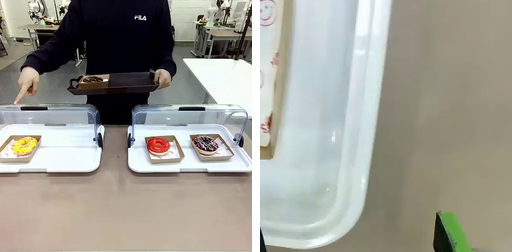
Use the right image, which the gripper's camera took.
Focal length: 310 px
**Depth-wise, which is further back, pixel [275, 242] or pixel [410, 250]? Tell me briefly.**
I think pixel [410, 250].

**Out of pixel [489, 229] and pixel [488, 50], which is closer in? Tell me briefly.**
Pixel [488, 50] is closer to the camera.

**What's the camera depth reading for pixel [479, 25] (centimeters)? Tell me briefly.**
About 21.1 centimetres from the camera.

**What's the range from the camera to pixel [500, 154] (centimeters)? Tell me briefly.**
Pixel [500, 154] sits about 24.0 centimetres away.

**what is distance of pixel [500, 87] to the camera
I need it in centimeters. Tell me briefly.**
It's roughly 22.6 centimetres from the lens.

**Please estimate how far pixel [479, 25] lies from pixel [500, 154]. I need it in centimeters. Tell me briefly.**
Around 10.1 centimetres, point to point.

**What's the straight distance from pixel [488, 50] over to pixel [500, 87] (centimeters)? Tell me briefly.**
Looks like 3.0 centimetres.

